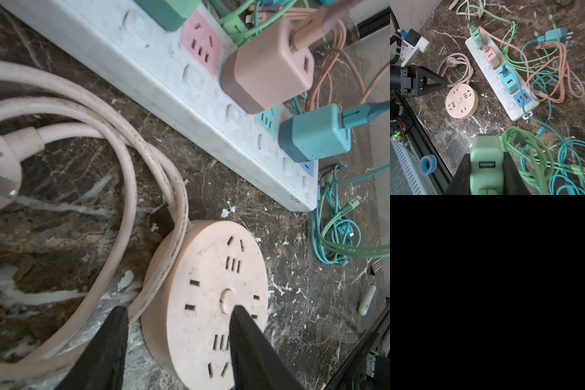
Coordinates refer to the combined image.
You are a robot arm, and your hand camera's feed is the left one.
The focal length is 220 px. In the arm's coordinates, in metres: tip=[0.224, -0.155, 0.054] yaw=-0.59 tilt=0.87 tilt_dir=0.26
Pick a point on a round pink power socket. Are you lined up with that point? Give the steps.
Round pink power socket: pixel (205, 267)
Spot straight below the gripper: (147, 306)
Offset right in the picture ≈ 0.039 m
Offset up in the picture ≈ 0.015 m
Picture right, in the arm's axes = (cos(yaw), sin(yaw)) = (cos(-0.59), sin(-0.59)) = (0.831, -0.556)
Picture up, in the arm's axes = (-sin(yaw), cos(yaw)) = (0.556, 0.831)
Move = offset right × picture right + offset up × picture up = 0.039 × (0.831, -0.556) + 0.015 × (0.556, 0.831) = (0.041, -0.009) m
New position = tip + move = (0.224, -0.155) + (0.041, -0.009) = (0.265, -0.164) m
Length of the move = √(0.041² + (-0.009)²) = 0.042 m
Lined up (within 0.02 m)? 0.042 ≥ 0.02, so no
